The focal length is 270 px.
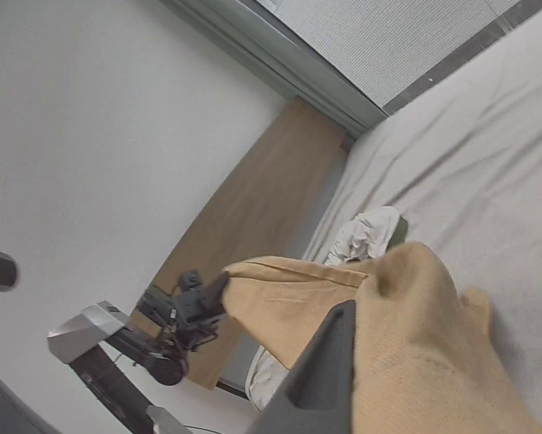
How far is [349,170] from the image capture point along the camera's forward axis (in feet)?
4.497

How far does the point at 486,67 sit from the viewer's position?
67.1 cm

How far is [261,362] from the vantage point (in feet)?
3.226

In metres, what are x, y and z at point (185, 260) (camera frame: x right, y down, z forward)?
(-0.346, 0.178, 1.129)

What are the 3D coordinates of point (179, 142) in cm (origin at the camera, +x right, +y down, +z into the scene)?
(-45.7, -34.0, 130.8)

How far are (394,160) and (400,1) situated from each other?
2.589ft

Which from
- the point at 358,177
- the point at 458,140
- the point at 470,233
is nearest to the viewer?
the point at 470,233

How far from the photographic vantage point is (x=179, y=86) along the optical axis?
1.379m

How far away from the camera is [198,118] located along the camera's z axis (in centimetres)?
137.3

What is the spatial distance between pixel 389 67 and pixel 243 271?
1.369 meters

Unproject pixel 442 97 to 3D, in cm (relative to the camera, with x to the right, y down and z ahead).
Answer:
(68.6, -48.0, 88.1)

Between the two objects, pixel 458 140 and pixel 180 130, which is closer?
pixel 458 140

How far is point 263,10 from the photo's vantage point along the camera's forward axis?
1.327 metres

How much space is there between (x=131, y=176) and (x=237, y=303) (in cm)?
109.4

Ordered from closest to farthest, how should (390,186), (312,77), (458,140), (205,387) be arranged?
(458,140), (390,186), (205,387), (312,77)

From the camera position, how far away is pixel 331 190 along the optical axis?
1472mm

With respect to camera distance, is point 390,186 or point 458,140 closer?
point 458,140

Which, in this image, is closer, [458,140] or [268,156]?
[458,140]

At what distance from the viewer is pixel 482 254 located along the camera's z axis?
1.375 feet

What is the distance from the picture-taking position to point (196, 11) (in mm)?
1344

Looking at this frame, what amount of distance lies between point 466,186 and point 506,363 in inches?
16.58

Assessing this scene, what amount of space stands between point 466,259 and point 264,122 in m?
1.307

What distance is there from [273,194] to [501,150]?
100.3 centimetres
